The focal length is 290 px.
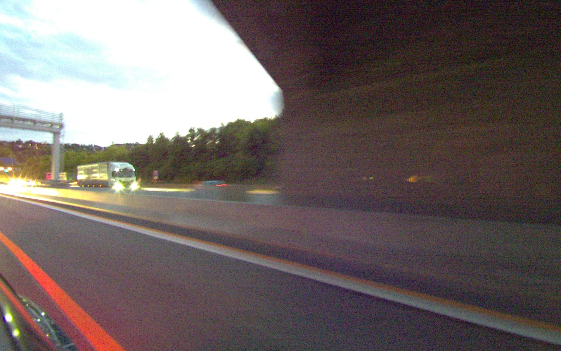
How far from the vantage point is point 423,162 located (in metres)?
7.07

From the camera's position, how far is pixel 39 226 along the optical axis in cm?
916

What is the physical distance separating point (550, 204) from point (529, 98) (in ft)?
6.68

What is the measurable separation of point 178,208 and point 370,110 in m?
6.32

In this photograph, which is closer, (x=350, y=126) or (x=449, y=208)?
(x=449, y=208)

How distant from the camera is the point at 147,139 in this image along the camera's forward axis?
7900 cm

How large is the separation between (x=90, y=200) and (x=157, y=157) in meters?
62.7

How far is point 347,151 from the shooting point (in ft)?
27.8

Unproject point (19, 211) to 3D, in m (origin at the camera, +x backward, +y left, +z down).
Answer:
(-13.67, 12.05, 1.67)

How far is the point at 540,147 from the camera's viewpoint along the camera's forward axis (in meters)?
5.66

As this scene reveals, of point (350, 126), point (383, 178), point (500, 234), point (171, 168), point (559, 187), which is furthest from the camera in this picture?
point (171, 168)

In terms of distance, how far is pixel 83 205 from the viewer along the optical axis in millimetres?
14384

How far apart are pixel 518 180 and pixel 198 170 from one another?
5608 cm

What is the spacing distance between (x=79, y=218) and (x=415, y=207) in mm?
11201

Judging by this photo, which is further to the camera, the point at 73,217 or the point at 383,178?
the point at 73,217

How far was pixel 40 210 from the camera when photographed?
13.8m

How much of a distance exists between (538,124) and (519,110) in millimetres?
418

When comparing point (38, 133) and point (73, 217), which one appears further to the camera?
point (38, 133)

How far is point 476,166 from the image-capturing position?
6354 millimetres

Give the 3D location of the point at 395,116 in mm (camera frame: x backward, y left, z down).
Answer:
(-7495, -3066, -1438)

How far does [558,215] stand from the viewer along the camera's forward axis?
539 cm

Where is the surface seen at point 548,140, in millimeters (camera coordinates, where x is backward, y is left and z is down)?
(-5586, -5212, -625)

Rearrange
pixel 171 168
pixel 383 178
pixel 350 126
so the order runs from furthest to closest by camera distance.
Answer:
pixel 171 168, pixel 350 126, pixel 383 178
